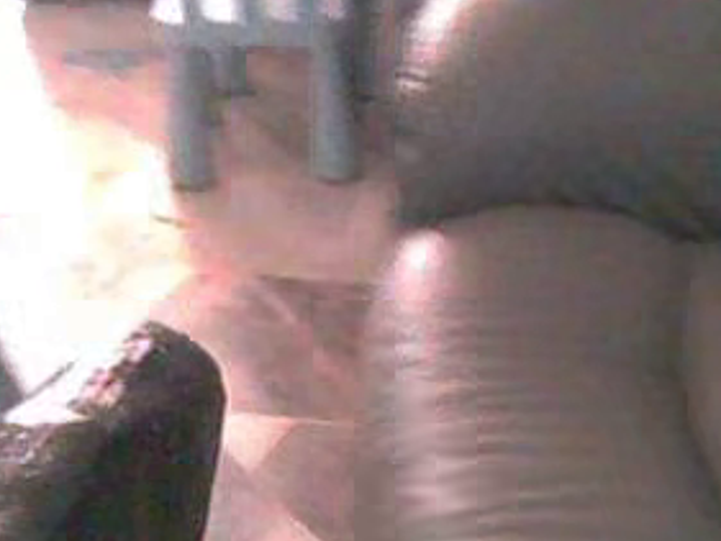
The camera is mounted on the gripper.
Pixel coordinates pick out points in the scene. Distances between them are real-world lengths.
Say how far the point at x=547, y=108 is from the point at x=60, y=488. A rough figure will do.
around 32in

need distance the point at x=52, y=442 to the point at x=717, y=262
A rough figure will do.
around 32in

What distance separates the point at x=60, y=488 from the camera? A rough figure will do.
around 3in

